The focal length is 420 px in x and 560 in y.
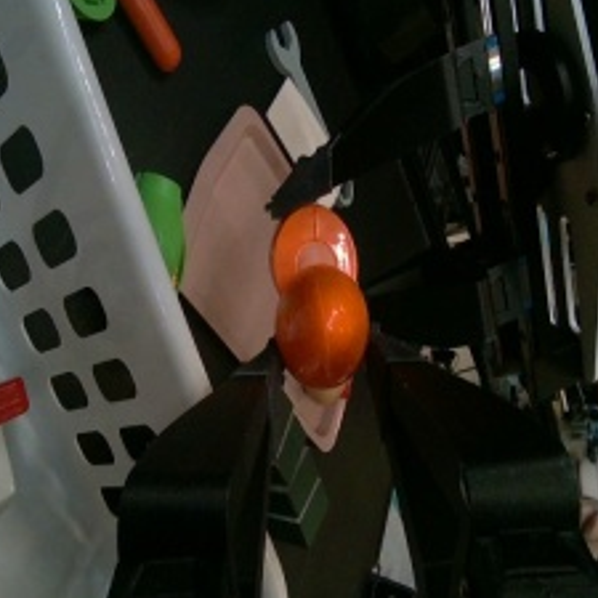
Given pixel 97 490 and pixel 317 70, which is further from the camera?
pixel 317 70

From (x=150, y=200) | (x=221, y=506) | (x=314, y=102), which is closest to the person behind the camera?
(x=221, y=506)

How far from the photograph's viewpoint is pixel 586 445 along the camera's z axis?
1.32 metres

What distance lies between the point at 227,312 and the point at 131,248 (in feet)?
0.58

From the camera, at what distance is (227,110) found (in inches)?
13.78

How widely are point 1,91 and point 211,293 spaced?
0.583 ft

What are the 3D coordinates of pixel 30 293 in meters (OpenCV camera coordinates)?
(-0.120, -0.002, 0.187)

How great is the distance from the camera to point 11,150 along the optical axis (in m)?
0.16

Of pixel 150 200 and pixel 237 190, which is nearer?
pixel 150 200

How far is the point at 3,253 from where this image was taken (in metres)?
0.19

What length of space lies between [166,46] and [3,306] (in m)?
0.17

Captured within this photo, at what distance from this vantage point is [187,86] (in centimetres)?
31.9

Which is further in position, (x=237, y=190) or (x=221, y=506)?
(x=237, y=190)

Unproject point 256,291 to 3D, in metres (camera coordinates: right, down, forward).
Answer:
(-0.036, -0.005, 0.355)

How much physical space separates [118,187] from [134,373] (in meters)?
0.06

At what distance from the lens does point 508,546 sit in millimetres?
70

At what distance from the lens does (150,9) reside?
278 millimetres

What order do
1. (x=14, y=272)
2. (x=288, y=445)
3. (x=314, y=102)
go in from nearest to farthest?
(x=14, y=272), (x=288, y=445), (x=314, y=102)

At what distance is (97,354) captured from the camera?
0.591ft

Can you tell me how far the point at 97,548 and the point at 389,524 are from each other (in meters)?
0.35

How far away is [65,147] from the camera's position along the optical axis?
0.489ft

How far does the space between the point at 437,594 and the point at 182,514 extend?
0.06 meters

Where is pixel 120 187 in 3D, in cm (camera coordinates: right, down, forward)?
(-6.4, -3.0, 14.9)
